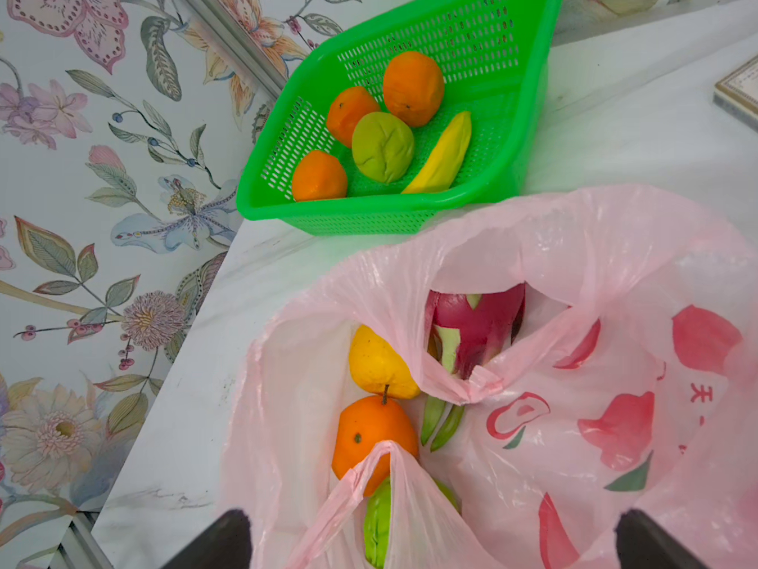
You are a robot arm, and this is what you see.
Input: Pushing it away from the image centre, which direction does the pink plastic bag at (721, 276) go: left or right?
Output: right
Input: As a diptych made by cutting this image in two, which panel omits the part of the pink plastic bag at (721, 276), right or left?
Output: left
